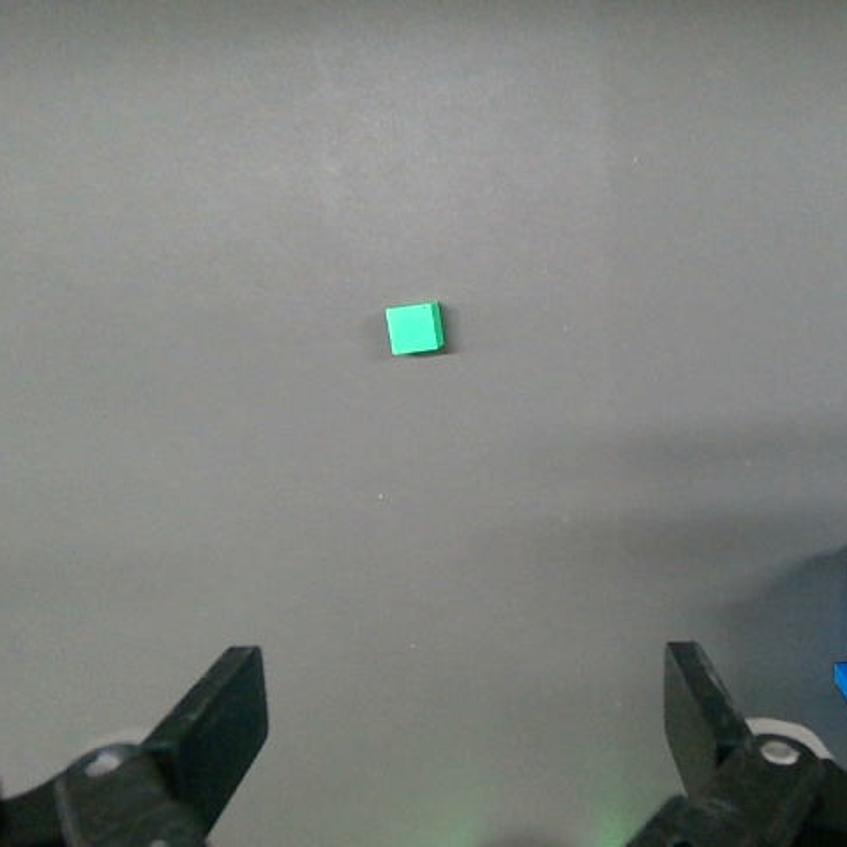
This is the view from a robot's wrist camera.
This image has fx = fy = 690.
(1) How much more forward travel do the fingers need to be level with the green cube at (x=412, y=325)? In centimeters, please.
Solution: 37.1
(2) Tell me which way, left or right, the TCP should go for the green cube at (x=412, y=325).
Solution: left
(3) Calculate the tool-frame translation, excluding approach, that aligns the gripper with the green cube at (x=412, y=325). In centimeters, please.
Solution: left: 6.5, then up: 11.1
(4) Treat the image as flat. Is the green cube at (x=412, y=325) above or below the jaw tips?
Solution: above
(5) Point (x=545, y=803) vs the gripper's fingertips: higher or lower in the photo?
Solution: lower
